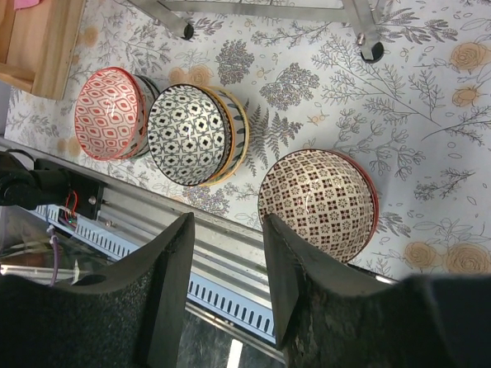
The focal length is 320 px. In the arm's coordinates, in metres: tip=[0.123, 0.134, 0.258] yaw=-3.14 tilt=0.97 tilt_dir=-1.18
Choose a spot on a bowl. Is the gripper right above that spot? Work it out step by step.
Bowl: at (312, 188)
Going straight down, the gripper lands at: (319, 193)
Offset right in the image ~ -0.007 m
Offset up in the image ~ 0.005 m
Image right, in the arm's axes = (cos(yaw), sin(yaw)) = (cos(-3.14), sin(-3.14)) = (-1.000, -0.002)
Image up, in the arm's axes = (-sin(yaw), cos(yaw)) = (0.002, -1.000)
Move = offset right * image right + offset up * image up = -0.007 * (-1.000, -0.002) + 0.005 * (0.002, -1.000) = (0.007, -0.005) m
Target = tip + move = (0.123, 0.134) + (0.007, -0.005) = (0.130, 0.129) m
Length of the move = sqrt(0.007**2 + (-0.005)**2) = 0.009 m
Lined up (within 0.02 m)? 0.009 < 0.02, so yes
